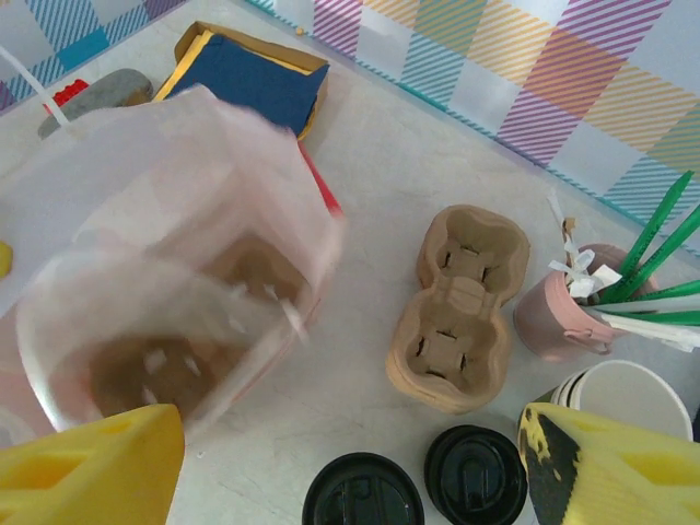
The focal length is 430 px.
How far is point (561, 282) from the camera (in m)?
0.41
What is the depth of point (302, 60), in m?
0.61
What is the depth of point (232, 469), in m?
0.41
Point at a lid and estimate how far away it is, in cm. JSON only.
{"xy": [363, 487], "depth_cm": 30.6}
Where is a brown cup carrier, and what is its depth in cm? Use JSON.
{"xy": [448, 358], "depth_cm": 43.8}
